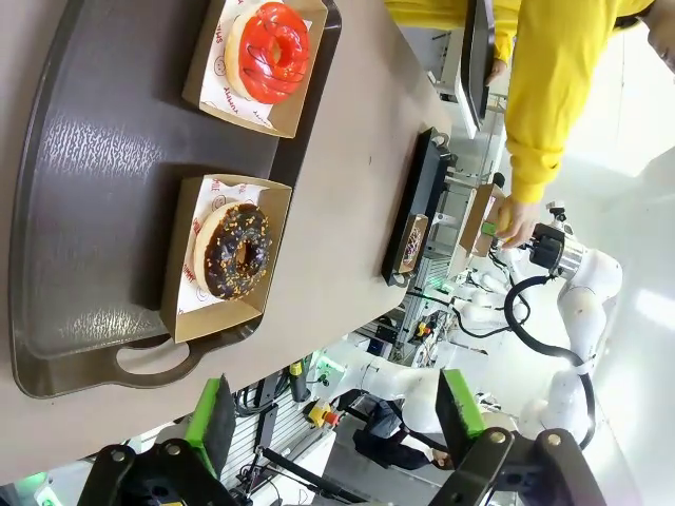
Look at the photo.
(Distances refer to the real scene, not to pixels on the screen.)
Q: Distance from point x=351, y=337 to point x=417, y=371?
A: 1346 mm.
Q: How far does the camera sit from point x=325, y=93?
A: 444 mm.
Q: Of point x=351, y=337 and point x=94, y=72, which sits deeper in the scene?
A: Point x=351, y=337.
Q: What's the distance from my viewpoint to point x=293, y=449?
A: 1152 mm.
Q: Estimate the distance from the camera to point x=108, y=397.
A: 282 mm.
